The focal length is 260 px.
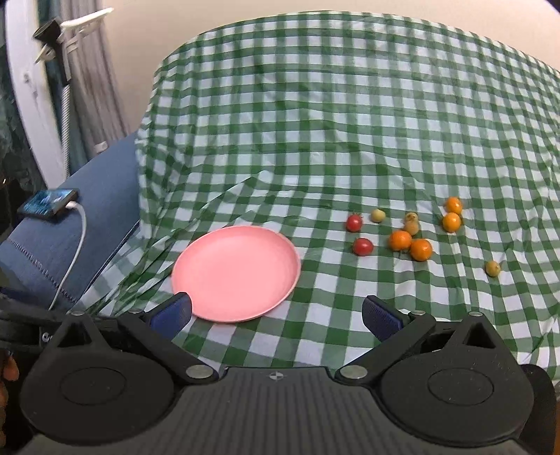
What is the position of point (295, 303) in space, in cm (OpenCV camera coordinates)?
(2.5, 9.8, 36.4)

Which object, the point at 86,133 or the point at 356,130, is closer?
the point at 356,130

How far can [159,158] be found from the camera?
21.58 inches

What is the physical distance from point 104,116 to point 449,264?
48.32 inches

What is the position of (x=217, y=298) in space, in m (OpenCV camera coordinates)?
(-0.089, 0.096, 0.376)

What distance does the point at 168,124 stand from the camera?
2.010 feet

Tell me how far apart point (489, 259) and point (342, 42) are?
25.09 inches

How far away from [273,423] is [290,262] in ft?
1.213

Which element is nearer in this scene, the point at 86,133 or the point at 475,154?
the point at 475,154

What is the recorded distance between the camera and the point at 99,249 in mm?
383

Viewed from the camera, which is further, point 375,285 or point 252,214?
point 252,214

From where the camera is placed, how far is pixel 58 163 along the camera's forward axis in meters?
0.832

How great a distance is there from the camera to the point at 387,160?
55.5 centimetres

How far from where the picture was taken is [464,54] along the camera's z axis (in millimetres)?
471

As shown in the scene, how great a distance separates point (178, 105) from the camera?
62.5 centimetres

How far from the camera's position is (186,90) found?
0.625m

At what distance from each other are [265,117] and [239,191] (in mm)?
220

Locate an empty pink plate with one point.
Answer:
(236, 278)
